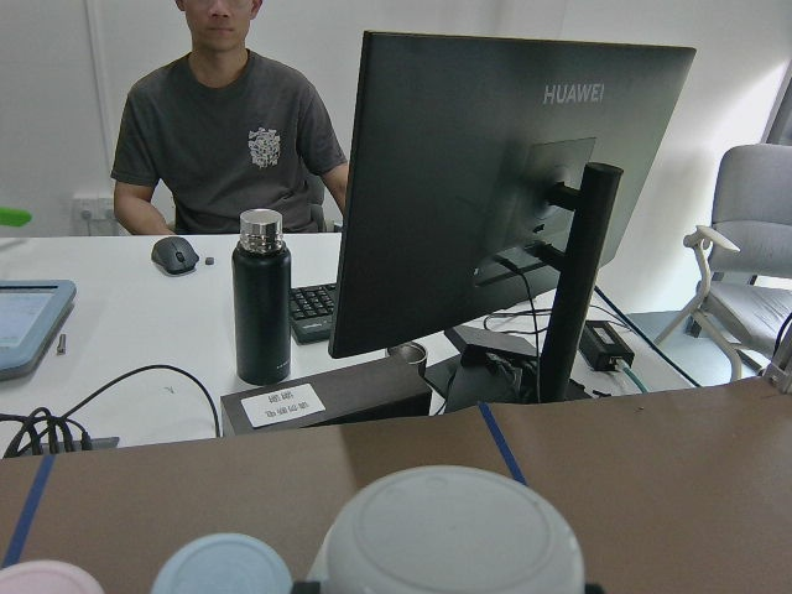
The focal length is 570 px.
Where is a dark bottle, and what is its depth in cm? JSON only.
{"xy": [262, 259], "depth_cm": 67.0}
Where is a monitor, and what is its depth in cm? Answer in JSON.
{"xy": [477, 129], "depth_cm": 53.5}
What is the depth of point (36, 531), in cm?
42.2
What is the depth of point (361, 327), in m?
0.586
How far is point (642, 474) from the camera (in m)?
0.533
